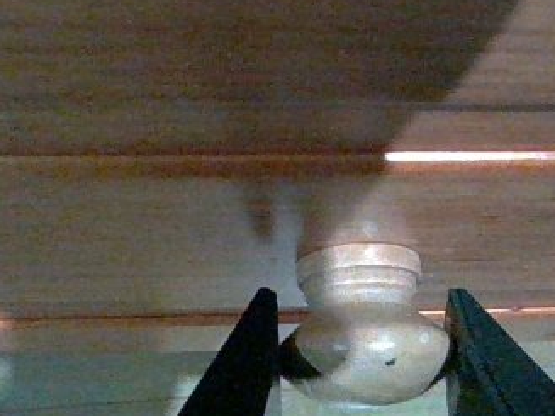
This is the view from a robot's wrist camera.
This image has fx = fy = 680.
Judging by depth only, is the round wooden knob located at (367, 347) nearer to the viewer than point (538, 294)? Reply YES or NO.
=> YES
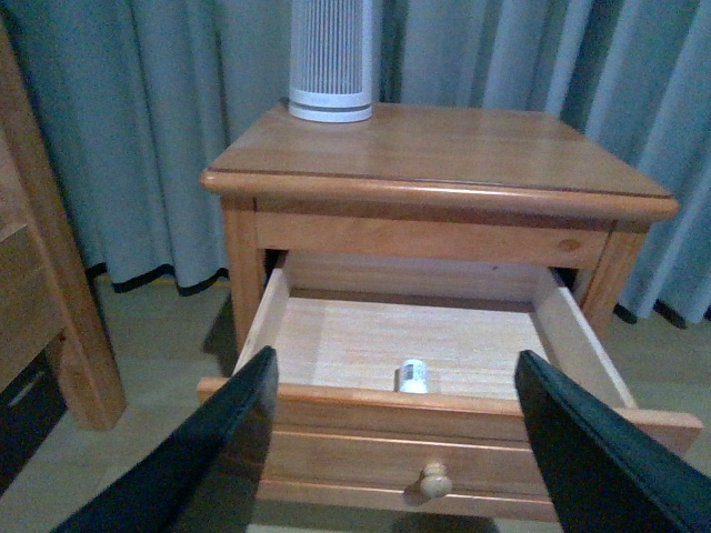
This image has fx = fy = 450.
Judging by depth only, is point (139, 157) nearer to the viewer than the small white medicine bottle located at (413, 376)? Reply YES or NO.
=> NO
